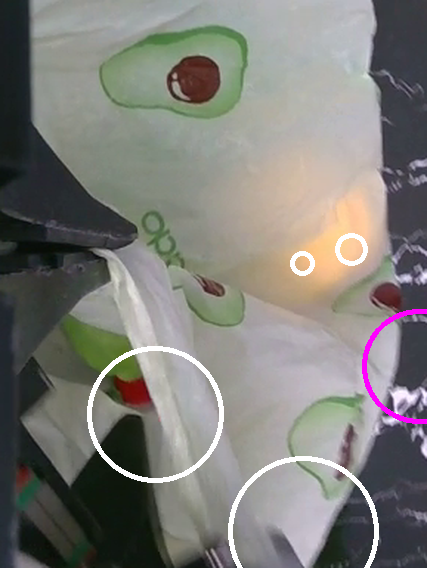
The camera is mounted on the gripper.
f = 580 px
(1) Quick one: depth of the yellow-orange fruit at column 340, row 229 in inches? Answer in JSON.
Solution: {"result_in": 13.5}
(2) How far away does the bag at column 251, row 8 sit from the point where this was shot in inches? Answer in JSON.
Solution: {"result_in": 11.6}
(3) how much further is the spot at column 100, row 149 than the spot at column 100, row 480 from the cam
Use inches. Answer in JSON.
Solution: {"result_in": 2.2}
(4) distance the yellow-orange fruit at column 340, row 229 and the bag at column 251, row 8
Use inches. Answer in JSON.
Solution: {"result_in": 5.2}
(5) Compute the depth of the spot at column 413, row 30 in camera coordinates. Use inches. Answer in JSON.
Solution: {"result_in": 12.5}
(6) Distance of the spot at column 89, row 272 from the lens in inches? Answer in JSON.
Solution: {"result_in": 4.5}
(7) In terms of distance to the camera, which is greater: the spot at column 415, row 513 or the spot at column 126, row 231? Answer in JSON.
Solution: {"result": "spot at column 415, row 513"}
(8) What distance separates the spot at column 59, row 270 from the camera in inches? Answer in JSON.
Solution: {"result_in": 3.9}
